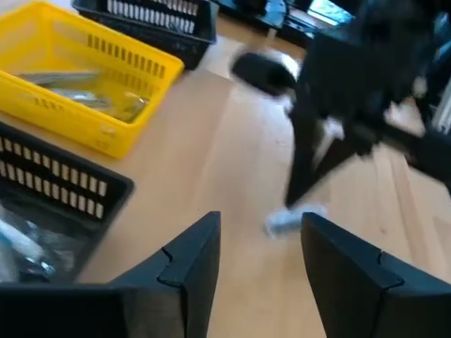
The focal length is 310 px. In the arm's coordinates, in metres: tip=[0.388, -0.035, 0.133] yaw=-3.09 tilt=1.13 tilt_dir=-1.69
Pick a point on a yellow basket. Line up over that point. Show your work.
Yellow basket: at (39, 38)
Spot straight below the gripper: (179, 330)
Offset right in the picture ≈ -0.177 m
Offset up in the picture ≈ 0.237 m
Picture right, in the arm's axes = (cos(yaw), sin(yaw)) = (cos(-3.09), sin(-3.09)) = (-0.999, -0.052)
Picture up, in the arm's axes = (-sin(yaw), cos(yaw)) = (0.052, -0.999)
Move = offset right · picture right + offset up · picture up = -0.177 · (-0.999, -0.052) + 0.237 · (0.052, -0.999) = (0.189, -0.228) m
Goal = tip + move = (0.388, -0.035) + (0.189, -0.228) = (0.577, -0.263) m
Distance to move = √(0.189² + (-0.228)²) = 0.296 m
Lined up before the move (within 0.02 m)? 0.296 ≥ 0.02, so no
